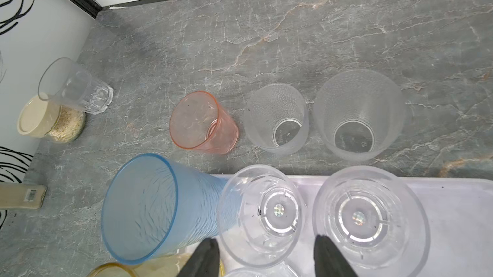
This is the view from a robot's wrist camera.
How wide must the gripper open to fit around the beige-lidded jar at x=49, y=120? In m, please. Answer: 0.063
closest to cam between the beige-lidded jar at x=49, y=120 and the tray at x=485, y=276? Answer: tray
